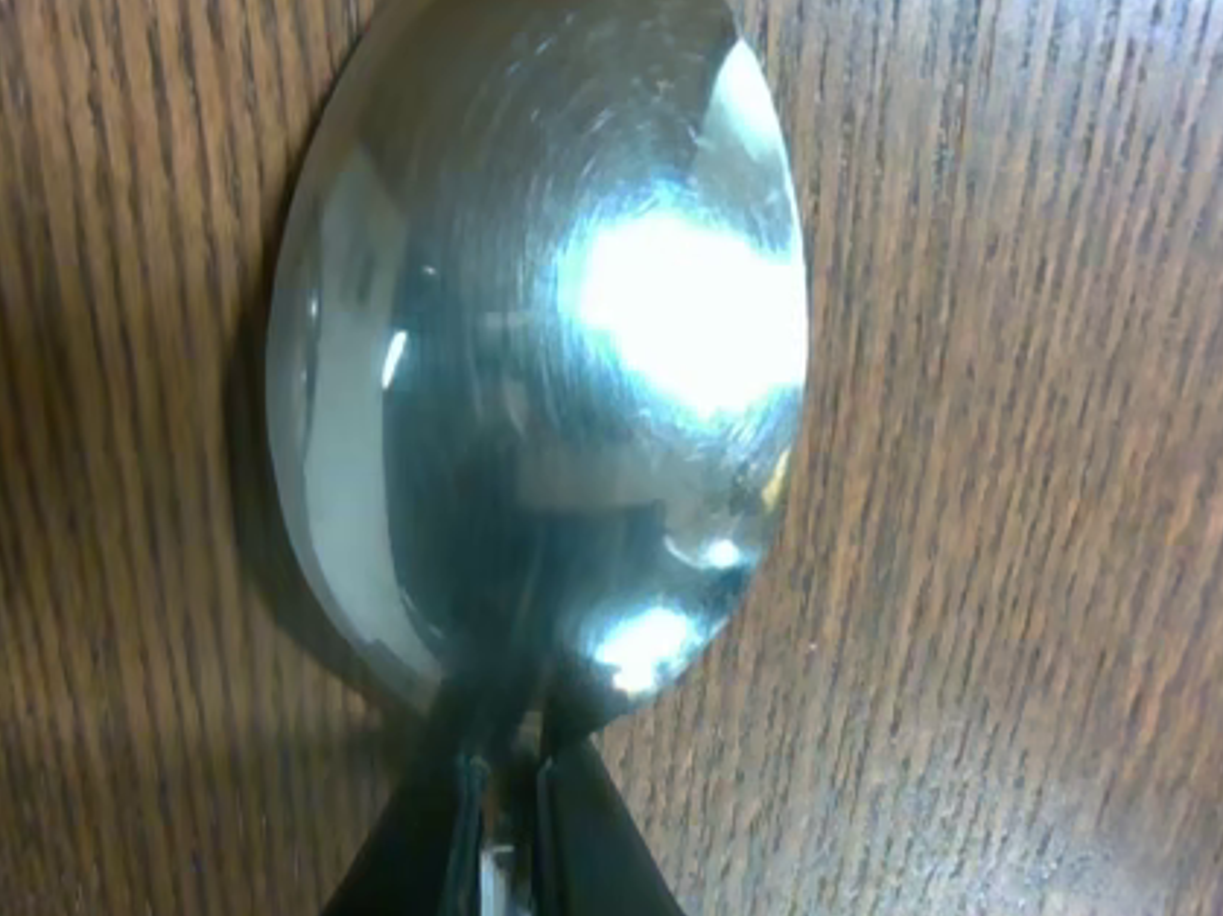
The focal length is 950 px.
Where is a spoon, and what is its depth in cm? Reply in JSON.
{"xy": [541, 348], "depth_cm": 7.9}
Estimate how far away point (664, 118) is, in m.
0.076
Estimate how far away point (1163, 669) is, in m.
0.098
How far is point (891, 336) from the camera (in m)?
0.086
